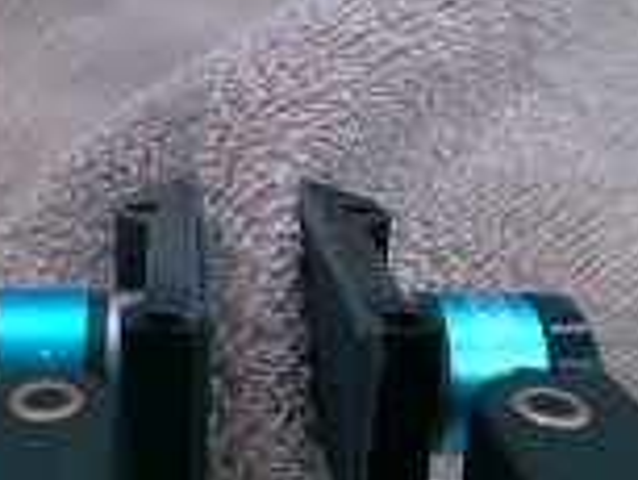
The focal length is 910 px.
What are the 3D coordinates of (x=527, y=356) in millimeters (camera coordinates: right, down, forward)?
(18, 10, 84)

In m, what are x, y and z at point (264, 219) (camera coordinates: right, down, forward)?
(-0.007, -0.003, 0.112)

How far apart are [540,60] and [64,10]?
0.121m

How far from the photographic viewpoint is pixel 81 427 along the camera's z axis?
0.065 m

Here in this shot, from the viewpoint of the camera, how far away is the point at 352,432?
8.6cm

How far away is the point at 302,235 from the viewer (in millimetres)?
110

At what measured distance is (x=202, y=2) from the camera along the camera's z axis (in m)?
0.233

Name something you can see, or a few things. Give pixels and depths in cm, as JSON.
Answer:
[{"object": "towel", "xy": [252, 344], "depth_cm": 10.4}]

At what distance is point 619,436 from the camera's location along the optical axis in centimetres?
7.1

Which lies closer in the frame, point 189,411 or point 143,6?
point 189,411

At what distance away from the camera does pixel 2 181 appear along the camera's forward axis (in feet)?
0.613

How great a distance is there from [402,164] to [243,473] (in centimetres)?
5.9

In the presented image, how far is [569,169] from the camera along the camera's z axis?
0.150m

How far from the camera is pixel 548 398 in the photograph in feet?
0.246

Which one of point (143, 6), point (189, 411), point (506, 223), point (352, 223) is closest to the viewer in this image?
point (189, 411)

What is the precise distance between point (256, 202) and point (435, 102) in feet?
0.137
